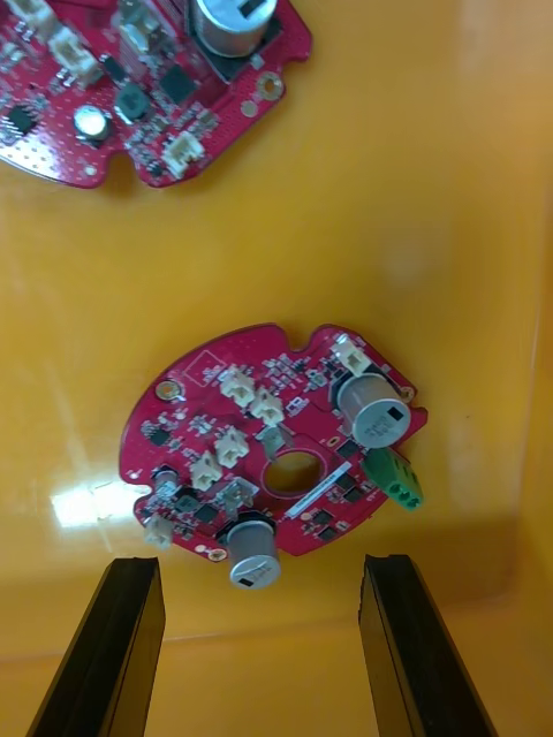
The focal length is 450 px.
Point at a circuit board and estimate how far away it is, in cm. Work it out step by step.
Pixel: (213, 433)
Opposite edges: (134, 510), (403, 375)
Size in the image = sqrt((403 - 134)^2 + (510 - 375)^2) = 301 px
Actual size: about 9.2 cm
Depth = focal length * actual size / size in the image = 450 * 9.2 / 301 = 13.8 cm
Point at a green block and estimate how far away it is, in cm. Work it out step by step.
Pixel: (385, 469)
Opposite edges: (367, 453), (422, 500)
Size in the image = sqrt((422 - 367)^2 + (500 - 453)^2) = 72 px
Actual size: about 2.2 cm
Depth = focal length * actual size / size in the image = 450 * 2.2 / 72 = 13.8 cm
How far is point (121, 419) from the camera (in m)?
0.142
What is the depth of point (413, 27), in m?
0.107
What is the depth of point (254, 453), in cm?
13.6
